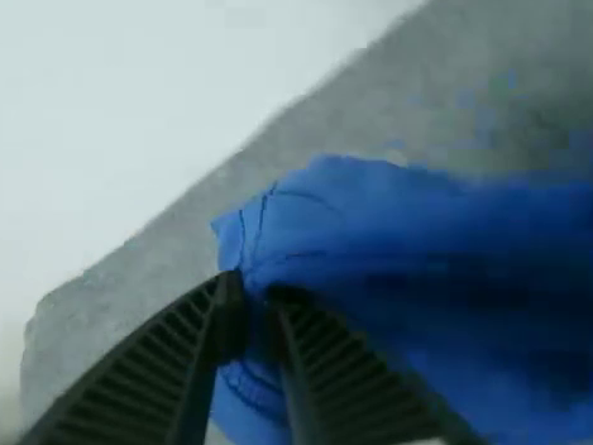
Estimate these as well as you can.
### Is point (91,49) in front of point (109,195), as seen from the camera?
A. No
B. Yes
B. Yes

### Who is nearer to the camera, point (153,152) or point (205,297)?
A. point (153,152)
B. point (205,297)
B. point (205,297)

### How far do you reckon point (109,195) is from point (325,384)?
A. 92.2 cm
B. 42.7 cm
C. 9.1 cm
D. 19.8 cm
B. 42.7 cm

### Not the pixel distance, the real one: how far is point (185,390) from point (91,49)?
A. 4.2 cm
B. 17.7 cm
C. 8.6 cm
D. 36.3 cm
D. 36.3 cm

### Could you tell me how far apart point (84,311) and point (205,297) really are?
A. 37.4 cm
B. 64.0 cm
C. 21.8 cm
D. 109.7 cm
A. 37.4 cm

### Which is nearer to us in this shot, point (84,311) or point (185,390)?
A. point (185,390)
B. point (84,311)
A. point (185,390)

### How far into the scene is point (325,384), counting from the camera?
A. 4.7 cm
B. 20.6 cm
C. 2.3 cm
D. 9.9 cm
D. 9.9 cm

